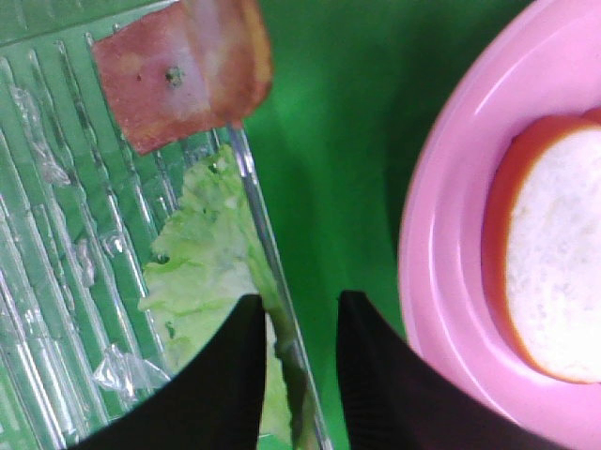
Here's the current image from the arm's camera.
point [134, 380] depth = 19cm
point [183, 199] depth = 18cm
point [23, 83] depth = 17cm
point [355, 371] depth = 11cm
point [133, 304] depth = 18cm
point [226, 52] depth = 9cm
